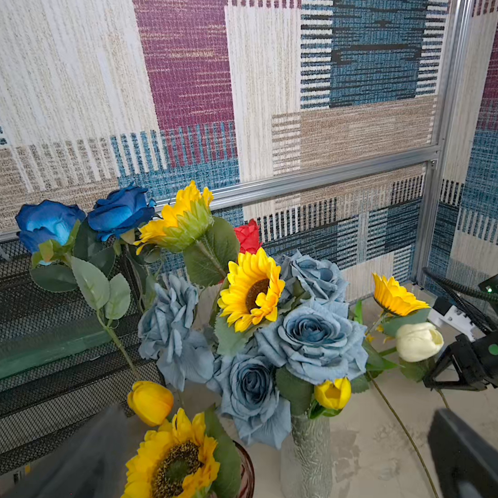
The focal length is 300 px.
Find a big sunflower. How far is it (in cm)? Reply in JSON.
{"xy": [171, 473], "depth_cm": 27.5}
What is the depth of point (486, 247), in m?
0.789
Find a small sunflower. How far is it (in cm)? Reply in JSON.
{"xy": [259, 303], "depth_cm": 26.1}
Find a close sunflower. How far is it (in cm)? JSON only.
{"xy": [187, 218], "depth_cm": 28.4}
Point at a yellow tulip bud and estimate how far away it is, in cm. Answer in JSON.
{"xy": [151, 398], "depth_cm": 29.6}
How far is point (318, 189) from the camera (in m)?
0.709
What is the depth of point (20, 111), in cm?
41.0
